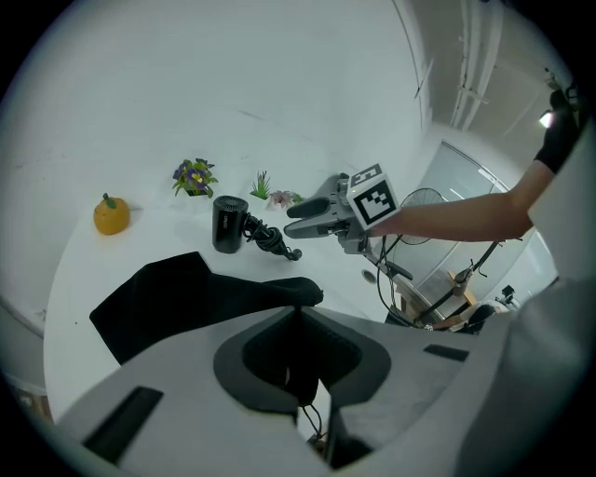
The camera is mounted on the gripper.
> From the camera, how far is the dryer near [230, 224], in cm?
26.1 centimeters
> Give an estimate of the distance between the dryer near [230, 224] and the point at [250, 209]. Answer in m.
0.244 meters
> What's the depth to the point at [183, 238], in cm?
28.7 centimeters
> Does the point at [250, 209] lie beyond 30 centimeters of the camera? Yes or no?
Yes
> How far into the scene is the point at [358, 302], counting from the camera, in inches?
13.8 inches
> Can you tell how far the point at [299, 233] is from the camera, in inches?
9.8 inches
